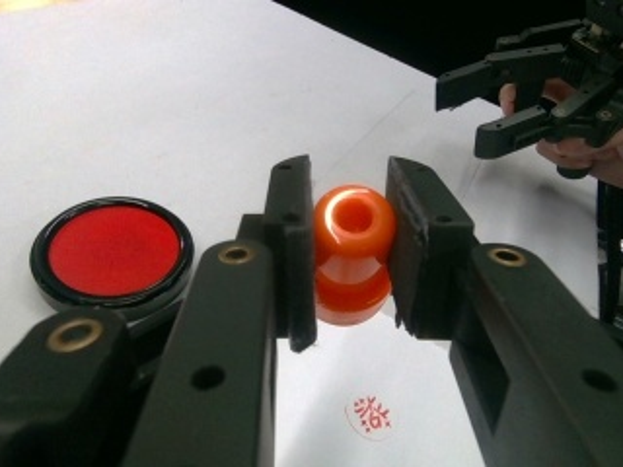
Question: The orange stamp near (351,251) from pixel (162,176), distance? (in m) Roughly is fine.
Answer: around 0.19 metres

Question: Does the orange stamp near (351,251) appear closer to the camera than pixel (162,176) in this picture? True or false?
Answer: true

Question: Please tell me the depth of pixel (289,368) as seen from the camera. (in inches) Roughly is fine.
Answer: around 7 inches

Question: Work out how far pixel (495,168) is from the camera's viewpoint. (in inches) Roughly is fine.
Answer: around 14 inches

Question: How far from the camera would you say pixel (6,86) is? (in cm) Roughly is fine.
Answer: around 28 centimetres

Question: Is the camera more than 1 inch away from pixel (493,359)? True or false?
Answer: true

